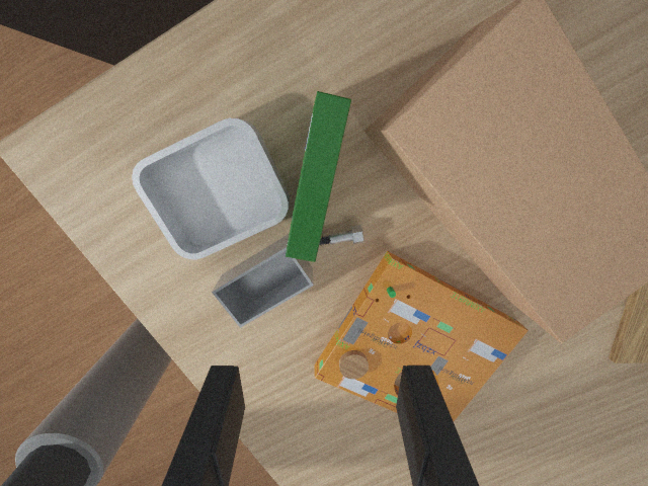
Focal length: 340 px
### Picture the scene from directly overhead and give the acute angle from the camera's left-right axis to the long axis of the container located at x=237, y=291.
Roughly 31 deg.

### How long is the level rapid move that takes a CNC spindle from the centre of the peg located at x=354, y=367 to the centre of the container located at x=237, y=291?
Roughly 12cm.

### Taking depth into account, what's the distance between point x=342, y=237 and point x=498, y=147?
Roughly 14cm.

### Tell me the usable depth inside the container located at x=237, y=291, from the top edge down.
Roughly 4cm.

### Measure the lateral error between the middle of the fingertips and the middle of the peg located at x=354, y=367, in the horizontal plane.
Roughly 13cm.

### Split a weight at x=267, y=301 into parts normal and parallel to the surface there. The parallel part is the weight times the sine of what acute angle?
Roughly 90 deg.

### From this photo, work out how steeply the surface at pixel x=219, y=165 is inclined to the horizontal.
Roughly 0 deg.

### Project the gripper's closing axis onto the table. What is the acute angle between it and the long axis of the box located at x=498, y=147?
Roughly 47 deg.

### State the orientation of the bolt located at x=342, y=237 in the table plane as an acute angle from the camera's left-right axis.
Roughly 10 deg.

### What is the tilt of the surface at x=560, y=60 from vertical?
Roughly 90 deg.

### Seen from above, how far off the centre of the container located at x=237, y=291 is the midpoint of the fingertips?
Roughly 6cm.

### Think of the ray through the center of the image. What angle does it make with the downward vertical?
Roughly 18 deg.

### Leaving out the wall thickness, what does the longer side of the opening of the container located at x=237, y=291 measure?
Roughly 7cm.

